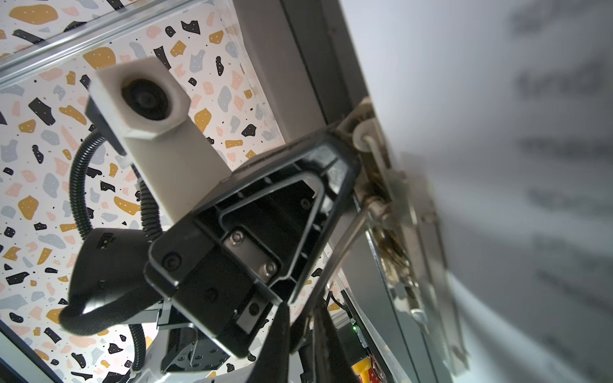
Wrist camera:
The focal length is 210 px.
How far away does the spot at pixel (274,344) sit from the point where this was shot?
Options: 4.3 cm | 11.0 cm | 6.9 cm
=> 6.9 cm
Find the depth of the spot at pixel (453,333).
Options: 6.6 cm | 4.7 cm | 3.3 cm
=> 6.6 cm
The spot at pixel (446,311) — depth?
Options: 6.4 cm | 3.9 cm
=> 6.4 cm
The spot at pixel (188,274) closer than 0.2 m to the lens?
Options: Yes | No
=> Yes
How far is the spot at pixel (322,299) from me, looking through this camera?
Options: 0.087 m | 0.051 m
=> 0.087 m
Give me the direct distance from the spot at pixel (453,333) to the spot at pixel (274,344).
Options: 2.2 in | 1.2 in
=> 2.2 in
